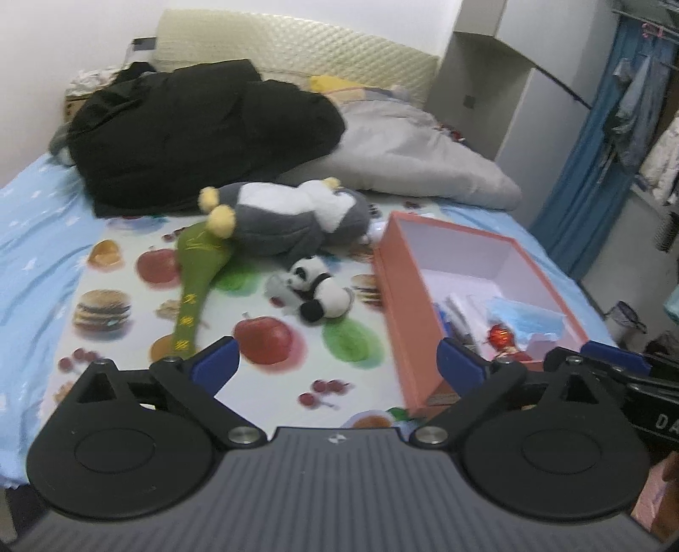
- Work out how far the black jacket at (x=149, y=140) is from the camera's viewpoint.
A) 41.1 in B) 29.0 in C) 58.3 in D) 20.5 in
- D
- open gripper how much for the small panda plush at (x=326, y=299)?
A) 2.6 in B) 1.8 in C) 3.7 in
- A
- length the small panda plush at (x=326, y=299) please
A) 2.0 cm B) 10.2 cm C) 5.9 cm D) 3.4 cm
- B
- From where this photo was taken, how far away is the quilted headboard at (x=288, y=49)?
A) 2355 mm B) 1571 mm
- B
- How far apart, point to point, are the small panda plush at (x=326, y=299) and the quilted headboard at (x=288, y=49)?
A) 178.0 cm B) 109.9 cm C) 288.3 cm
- A
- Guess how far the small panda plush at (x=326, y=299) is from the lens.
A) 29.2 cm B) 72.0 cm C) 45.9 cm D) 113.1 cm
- C
